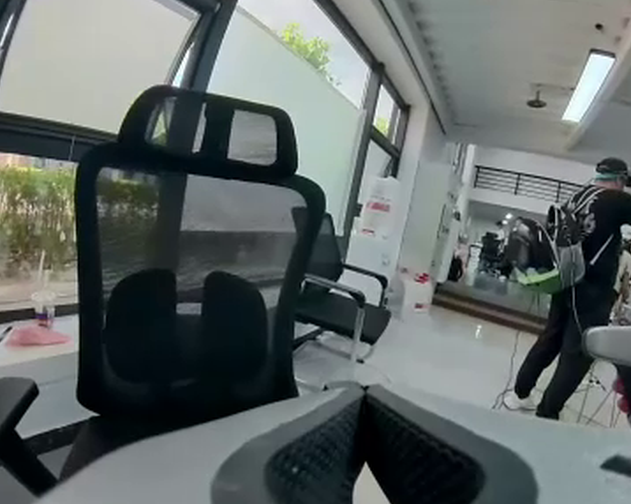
depth reading for the chair near column 189, row 282 (cm): 52.5
the point at column 432, row 259 distance from lens (cm): 301.8
the point at column 291, row 201 camera depth (cm): 59.9
the point at column 226, row 141 depth (from camera) (cm): 53.7
distant one of the point at column 122, row 256, the point at column 487, row 88: point at column 487, row 88
3D distance between the point at column 279, row 170 and the chair near column 189, row 282 (cm): 30.0
distance camera to the point at column 200, row 344 (cm): 53.0
straight-line distance the point at column 432, row 259 to the point at column 122, row 256 (cm): 310.9
